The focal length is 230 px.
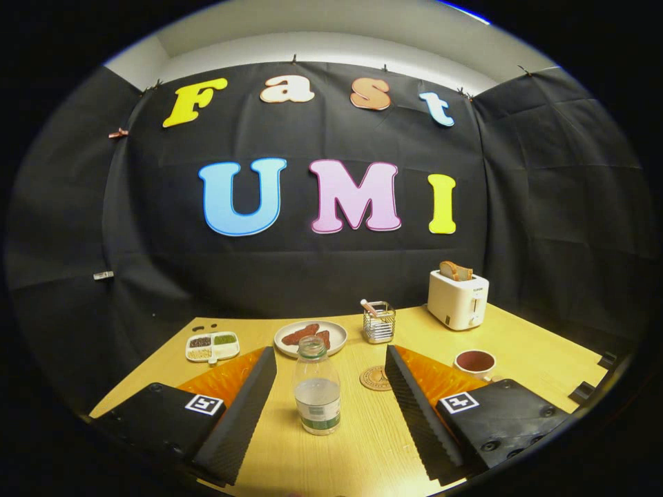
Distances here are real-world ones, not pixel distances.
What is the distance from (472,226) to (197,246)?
1.21m

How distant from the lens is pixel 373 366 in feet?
1.42

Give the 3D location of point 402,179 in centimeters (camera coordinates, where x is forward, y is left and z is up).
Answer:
(85.3, -29.0, 32.8)

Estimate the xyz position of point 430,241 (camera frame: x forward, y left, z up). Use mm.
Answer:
(897, -420, 35)

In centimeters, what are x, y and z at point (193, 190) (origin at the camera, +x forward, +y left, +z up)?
(68.7, 49.9, 24.5)

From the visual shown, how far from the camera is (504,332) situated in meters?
0.48

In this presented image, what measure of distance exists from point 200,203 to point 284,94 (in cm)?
61.9

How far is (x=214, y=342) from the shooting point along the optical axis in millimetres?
518

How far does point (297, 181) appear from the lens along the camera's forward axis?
0.76m

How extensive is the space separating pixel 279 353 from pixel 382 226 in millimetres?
615

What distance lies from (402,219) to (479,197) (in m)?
0.52

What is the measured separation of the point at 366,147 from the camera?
81.1cm

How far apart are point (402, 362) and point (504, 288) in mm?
1209

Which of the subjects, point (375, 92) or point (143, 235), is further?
point (375, 92)

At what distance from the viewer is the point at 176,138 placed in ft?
2.12

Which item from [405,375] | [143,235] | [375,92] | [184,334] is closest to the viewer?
[405,375]

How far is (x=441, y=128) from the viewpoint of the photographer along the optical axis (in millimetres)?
894

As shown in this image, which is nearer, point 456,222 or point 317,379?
point 317,379

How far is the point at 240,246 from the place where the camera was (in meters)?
0.74

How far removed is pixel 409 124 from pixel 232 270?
1.04 metres

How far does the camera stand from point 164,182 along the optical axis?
2.150 ft

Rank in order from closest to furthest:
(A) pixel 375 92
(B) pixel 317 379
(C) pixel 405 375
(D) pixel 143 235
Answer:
(C) pixel 405 375 < (B) pixel 317 379 < (D) pixel 143 235 < (A) pixel 375 92

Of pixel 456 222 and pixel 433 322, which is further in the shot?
pixel 456 222
